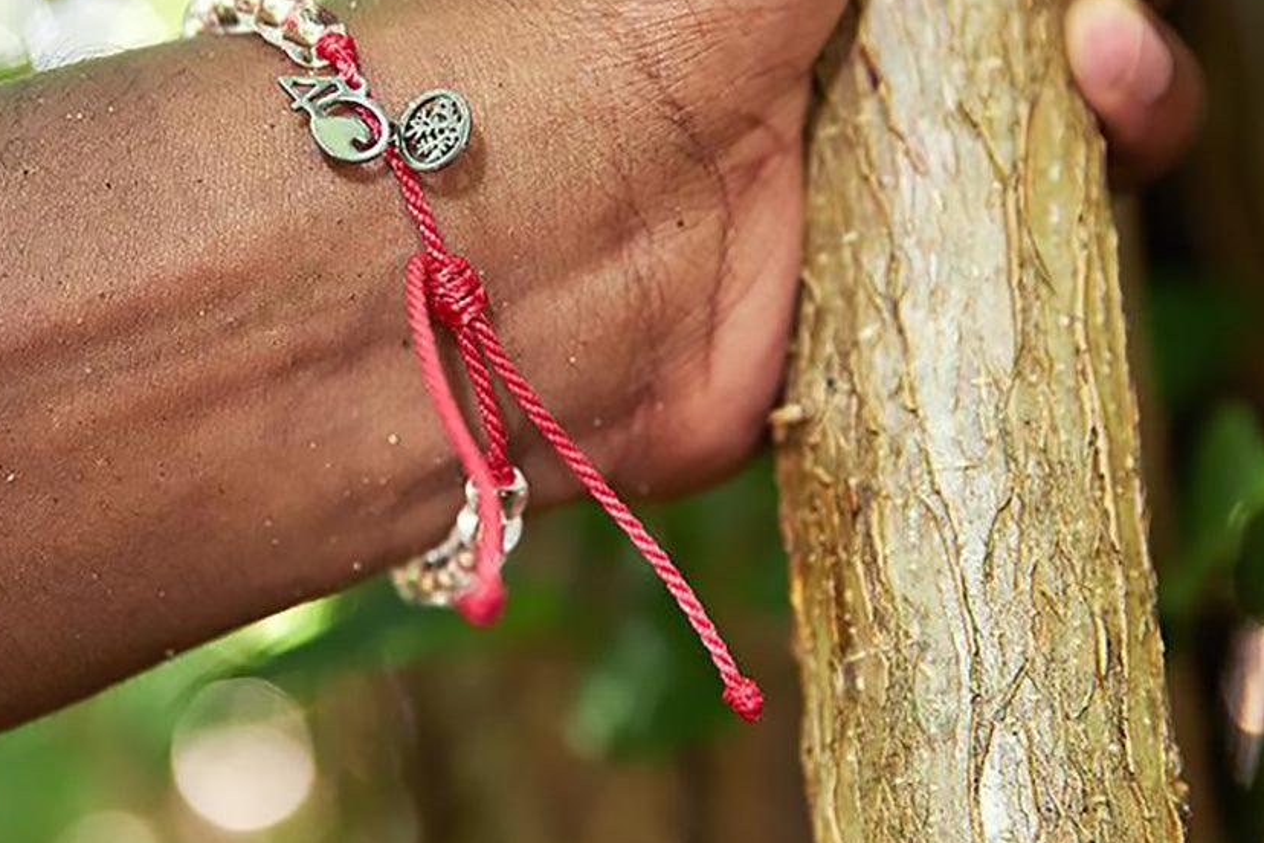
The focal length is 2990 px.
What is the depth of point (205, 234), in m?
0.325
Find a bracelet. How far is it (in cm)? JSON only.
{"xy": [440, 304], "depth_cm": 32.6}
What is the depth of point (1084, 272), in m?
0.327
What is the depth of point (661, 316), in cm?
34.8
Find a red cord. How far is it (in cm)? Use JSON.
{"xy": [495, 469], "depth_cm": 33.1}
